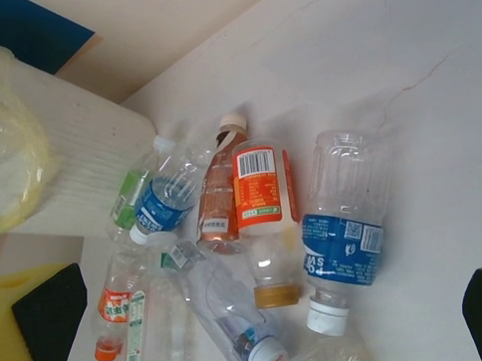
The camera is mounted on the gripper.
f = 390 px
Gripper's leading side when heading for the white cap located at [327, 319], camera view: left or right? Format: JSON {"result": "right"}
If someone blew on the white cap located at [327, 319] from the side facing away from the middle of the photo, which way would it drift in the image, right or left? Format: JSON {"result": "left"}
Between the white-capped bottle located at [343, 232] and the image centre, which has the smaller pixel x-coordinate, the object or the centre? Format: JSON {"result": "the centre"}
